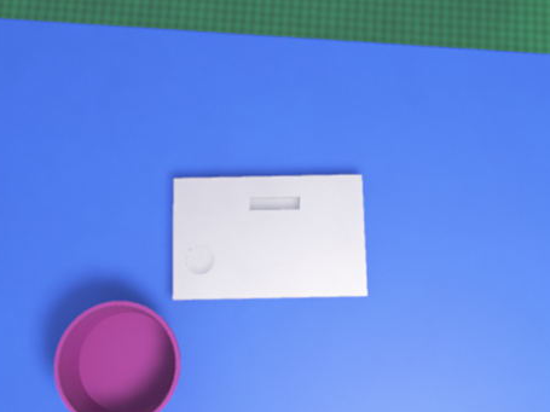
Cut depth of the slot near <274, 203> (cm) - 0.8 cm
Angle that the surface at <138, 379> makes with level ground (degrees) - 0°
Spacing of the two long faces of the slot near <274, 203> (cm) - 1.1 cm
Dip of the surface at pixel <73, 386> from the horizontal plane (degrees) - 82°
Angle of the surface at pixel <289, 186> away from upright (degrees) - 90°
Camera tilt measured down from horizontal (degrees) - 82°
